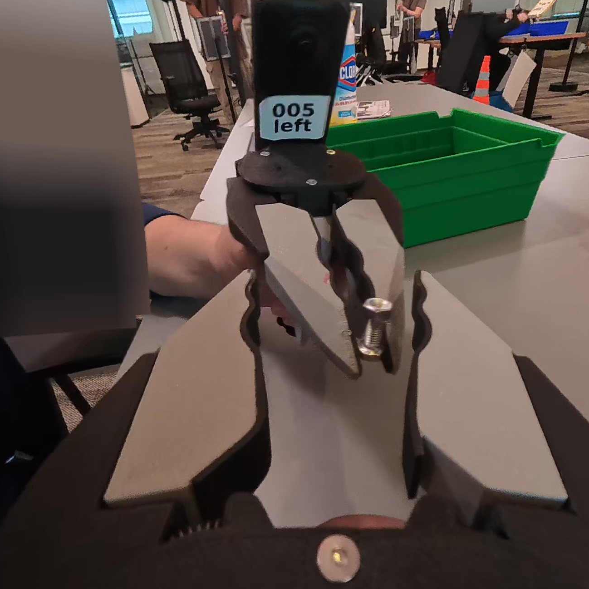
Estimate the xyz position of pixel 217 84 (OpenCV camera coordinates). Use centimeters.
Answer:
(-79.5, -228.4, 420.3)

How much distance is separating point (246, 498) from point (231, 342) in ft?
0.142

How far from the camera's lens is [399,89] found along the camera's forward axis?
1.464m

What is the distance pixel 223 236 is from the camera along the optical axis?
0.984 feet

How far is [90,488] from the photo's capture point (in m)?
0.065

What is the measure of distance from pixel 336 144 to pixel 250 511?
540 mm

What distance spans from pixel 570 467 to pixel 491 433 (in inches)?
0.54

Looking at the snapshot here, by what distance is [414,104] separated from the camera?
116.3cm

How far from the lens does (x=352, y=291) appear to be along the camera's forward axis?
7.35 inches

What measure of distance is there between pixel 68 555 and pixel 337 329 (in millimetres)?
97

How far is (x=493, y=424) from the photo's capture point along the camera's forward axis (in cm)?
6.8

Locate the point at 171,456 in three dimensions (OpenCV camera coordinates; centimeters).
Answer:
(-2.2, 3.0, 6.9)

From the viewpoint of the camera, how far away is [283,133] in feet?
0.744

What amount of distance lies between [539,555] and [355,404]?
0.687ft

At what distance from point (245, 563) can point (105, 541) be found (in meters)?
0.023

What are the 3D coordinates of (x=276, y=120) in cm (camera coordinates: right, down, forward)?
(-0.9, -10.0, 21.7)

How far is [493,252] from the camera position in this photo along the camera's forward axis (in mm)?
390

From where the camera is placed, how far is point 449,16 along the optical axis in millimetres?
4534
